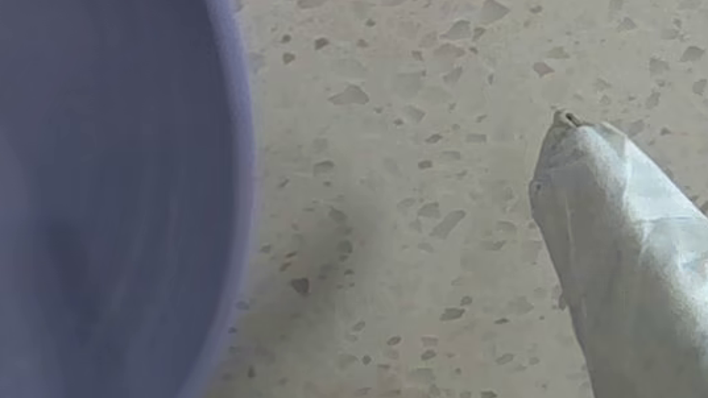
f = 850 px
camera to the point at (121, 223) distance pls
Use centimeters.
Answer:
From the lens, the point at (121, 223) is about 14.2 cm away.
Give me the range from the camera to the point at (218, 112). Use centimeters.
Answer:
The range from the camera to the point at (218, 112) is 13.0 cm.
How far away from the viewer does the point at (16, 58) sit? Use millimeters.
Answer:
Seen from the camera, the point at (16, 58) lies at a depth of 129 mm.
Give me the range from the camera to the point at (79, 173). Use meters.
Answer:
The point at (79, 173) sits 0.139 m from the camera.
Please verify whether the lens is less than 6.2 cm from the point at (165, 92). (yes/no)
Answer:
No.
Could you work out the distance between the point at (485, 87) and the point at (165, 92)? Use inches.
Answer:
The 3D distance between the point at (485, 87) and the point at (165, 92) comes to 2.1 in.
